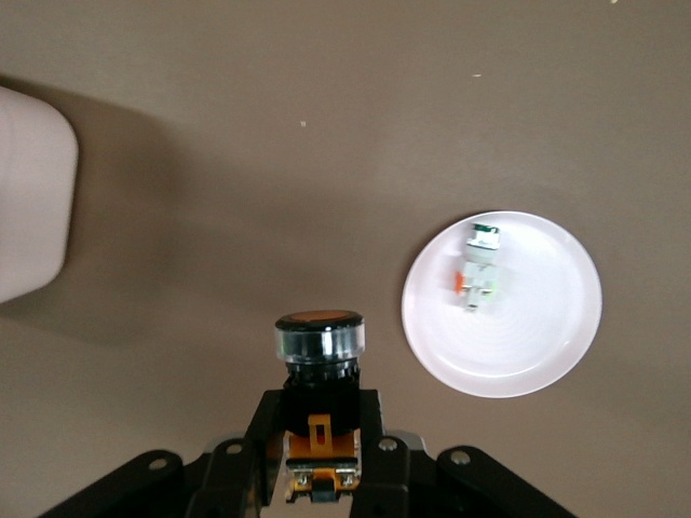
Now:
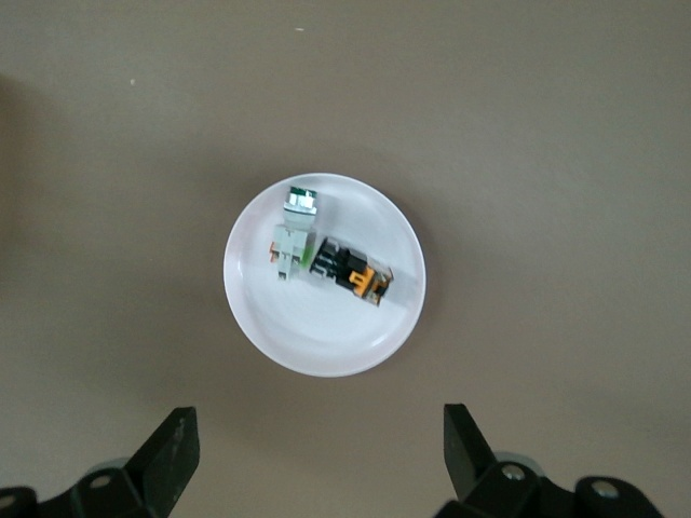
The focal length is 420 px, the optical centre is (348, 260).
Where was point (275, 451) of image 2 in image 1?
hidden
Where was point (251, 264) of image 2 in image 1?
[427, 301]
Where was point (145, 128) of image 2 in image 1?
[316, 170]
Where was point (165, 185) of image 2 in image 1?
[337, 225]
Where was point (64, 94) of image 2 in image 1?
[227, 137]
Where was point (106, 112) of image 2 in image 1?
[274, 155]
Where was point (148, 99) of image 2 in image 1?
[320, 142]
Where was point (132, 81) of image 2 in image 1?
[302, 123]
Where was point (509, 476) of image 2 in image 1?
on the gripper
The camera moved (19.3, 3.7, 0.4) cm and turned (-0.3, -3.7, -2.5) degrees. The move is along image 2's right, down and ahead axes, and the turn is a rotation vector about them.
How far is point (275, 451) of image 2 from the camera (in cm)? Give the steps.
In image 1: hidden, so can't triangulate
Estimated depth ≈ 42.6 cm
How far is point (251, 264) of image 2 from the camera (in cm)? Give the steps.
In image 1: (427, 301)
Lens distortion: small
Corrected for the turn = (427, 301) rotated by (0.3, 3.7, 2.5) degrees = (454, 303)
Shift in x = 454 − 251 = 203 px
Pixels from centre = 454 − 348 = 106 px
Depth = (focal length × move right − pixels from centre × move ahead) ÷ shift = (420 × 19.3 − 106 × 0.4) ÷ 203 = (8106 − 42.4) ÷ 203 = 8063.6 ÷ 203 = 39.7 cm
